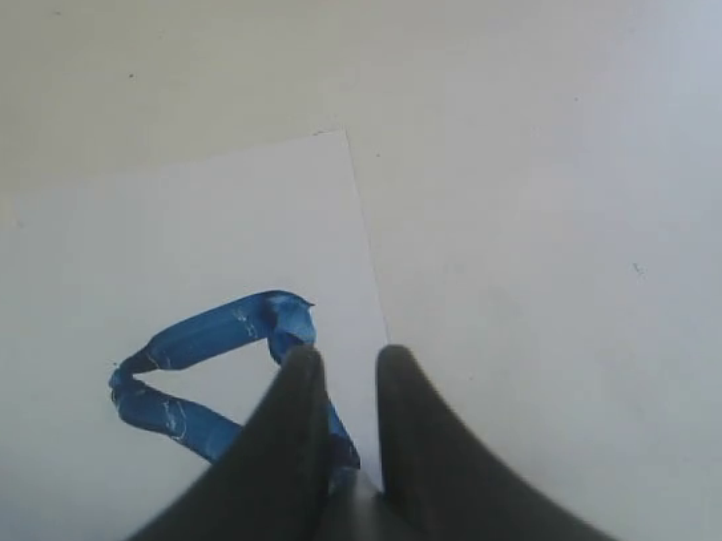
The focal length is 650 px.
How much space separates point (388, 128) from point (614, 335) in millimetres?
156

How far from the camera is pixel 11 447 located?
321mm

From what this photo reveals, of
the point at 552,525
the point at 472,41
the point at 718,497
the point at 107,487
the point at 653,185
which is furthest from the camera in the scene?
the point at 472,41

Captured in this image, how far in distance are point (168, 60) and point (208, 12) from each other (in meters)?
0.04

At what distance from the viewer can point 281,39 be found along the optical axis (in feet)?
1.26

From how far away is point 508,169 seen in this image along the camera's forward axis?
0.34 meters

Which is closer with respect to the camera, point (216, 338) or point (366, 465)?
point (366, 465)

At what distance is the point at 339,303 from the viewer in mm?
330

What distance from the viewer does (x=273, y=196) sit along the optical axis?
351 mm

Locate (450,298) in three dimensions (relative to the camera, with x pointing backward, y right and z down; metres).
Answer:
(-0.326, 0.044, 0.014)

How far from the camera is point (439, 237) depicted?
0.34m

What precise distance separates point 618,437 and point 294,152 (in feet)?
0.70

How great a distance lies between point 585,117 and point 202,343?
0.23m

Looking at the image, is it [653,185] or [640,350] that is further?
[653,185]

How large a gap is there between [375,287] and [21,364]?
0.18 metres

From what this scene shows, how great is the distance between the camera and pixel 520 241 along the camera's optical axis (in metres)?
0.33

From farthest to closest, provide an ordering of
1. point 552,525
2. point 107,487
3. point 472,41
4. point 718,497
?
point 472,41, point 107,487, point 718,497, point 552,525

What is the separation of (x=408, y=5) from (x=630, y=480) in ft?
0.91

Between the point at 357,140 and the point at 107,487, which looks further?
the point at 357,140

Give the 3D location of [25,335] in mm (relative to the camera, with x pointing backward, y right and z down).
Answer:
(-338, -173, 33)

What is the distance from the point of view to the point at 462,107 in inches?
14.14

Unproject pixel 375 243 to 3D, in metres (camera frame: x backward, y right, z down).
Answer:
(-0.338, 0.008, -0.014)

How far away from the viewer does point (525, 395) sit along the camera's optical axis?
1.015ft
